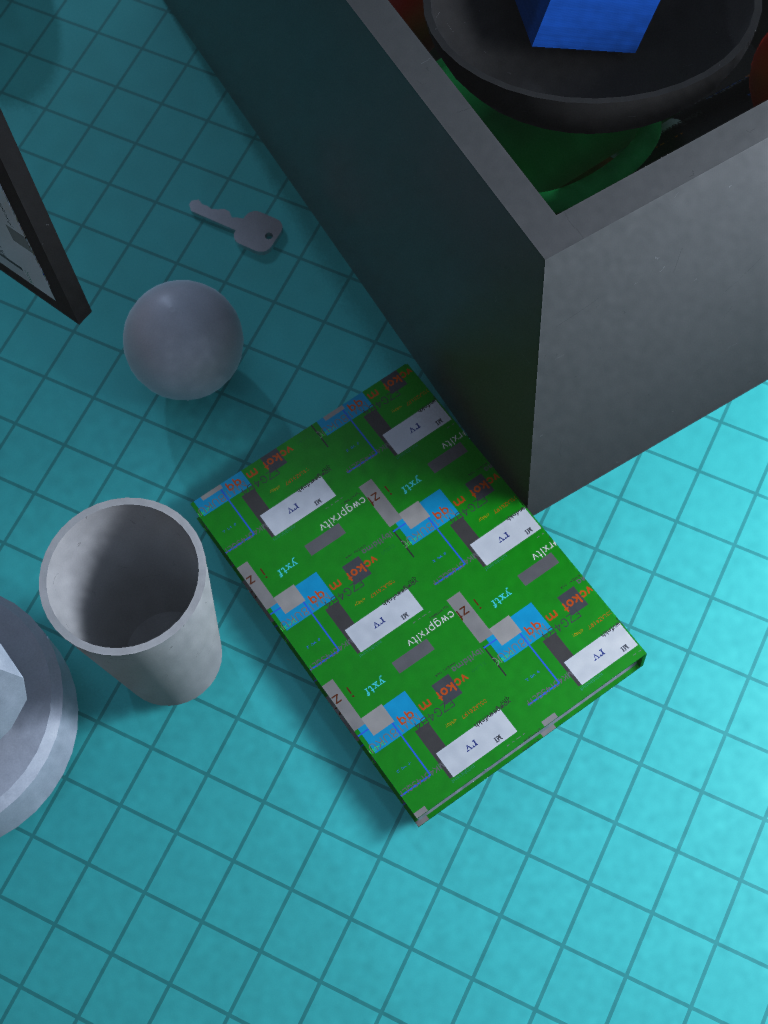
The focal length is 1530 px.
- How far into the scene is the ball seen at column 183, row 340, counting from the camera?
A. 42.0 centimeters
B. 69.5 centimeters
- B.
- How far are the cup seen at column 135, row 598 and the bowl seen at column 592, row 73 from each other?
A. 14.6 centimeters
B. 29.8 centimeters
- B.
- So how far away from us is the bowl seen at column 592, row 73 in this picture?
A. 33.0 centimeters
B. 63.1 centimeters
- B.
